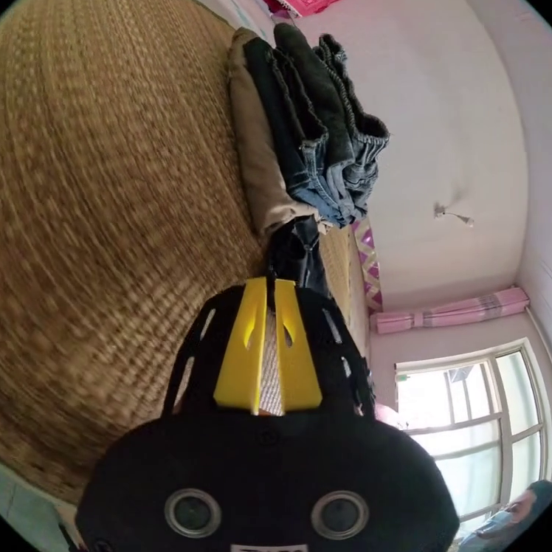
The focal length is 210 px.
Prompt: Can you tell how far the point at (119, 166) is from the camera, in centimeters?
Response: Looks like 12.3 centimeters.

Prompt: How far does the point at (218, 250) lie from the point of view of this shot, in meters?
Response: Around 0.224 meters.

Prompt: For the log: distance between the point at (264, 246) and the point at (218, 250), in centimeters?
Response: Around 11.0 centimeters, point to point.

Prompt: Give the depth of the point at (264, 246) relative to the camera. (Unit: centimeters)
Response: Around 32.2 centimeters.

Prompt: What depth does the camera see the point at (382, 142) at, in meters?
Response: 0.236 meters or so.

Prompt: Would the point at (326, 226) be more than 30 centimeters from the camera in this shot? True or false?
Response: True

